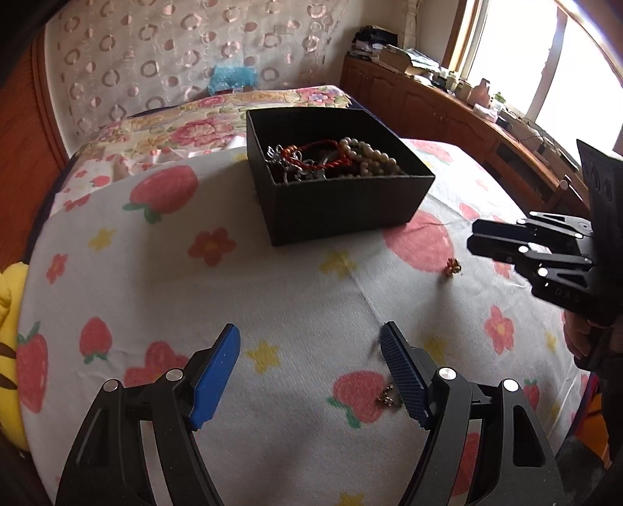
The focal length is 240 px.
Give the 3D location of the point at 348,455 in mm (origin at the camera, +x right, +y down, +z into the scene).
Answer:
(21, 107, 102)

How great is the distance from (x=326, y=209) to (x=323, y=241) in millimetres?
32

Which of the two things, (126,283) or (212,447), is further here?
(126,283)

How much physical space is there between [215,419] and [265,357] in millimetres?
49

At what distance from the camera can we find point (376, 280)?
6.63 inches

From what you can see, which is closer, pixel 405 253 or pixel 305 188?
pixel 305 188

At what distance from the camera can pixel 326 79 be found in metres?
1.653

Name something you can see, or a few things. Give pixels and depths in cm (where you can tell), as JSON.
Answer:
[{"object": "red cord bracelet", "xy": [312, 150]}, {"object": "yellow plush toy", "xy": [10, 311]}, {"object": "beige bead necklace", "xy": [370, 156]}, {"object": "wooden cabinet", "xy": [448, 113], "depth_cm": 101.8}, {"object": "black box", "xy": [343, 206], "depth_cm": 15.7}]

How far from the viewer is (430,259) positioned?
0.614ft

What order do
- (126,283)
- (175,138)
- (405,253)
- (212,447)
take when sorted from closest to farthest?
(212,447)
(126,283)
(405,253)
(175,138)

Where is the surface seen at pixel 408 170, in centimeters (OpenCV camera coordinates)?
(8.5, -8.2, 18.5)

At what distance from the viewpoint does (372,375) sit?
0.131 m

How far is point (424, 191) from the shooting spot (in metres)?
0.170

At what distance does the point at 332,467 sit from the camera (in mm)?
97

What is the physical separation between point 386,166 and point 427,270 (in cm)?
9.5

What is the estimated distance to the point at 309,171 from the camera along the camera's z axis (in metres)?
0.187

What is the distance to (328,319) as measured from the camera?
147 millimetres

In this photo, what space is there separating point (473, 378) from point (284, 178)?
8.53 inches
